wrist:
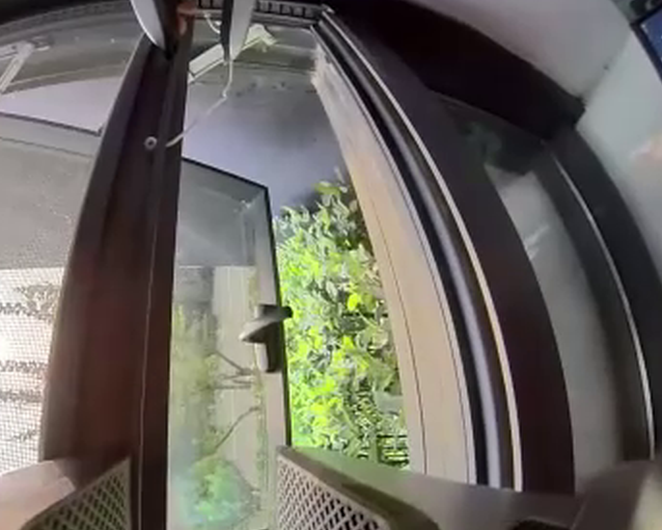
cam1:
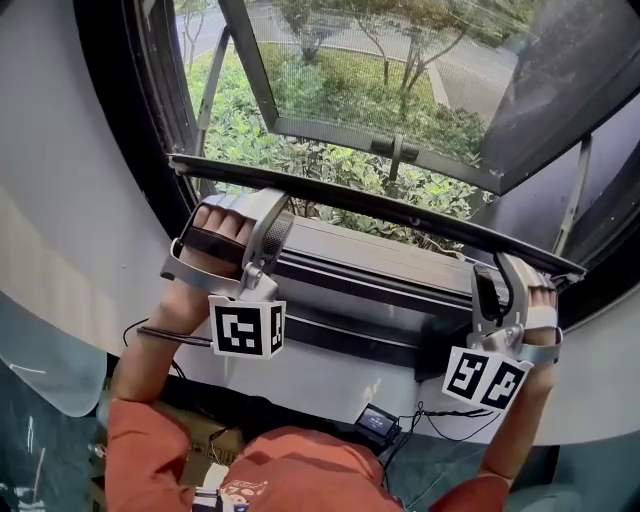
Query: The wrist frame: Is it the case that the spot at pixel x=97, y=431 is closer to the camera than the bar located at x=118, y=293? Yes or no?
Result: Yes
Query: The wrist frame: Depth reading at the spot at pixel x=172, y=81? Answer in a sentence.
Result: Its depth is about 161mm.
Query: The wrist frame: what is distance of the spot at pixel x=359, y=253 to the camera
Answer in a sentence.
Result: It's 547mm away.
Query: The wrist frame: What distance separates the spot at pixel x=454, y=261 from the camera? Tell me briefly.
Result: Looks like 188mm.
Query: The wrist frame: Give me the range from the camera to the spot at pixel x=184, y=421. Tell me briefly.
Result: Around 343mm.
